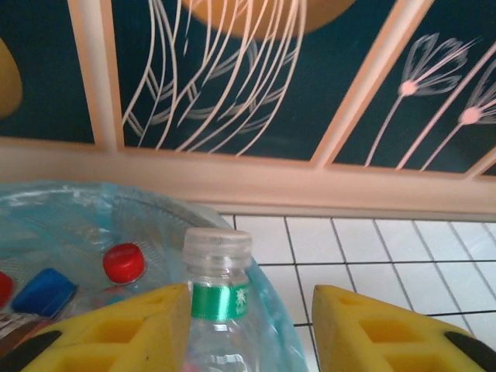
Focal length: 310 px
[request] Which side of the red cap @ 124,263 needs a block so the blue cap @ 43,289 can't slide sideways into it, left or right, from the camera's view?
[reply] Left.
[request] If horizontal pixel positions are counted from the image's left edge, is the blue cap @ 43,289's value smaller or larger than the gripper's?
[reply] Smaller.
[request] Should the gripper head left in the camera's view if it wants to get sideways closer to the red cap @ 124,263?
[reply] Yes.
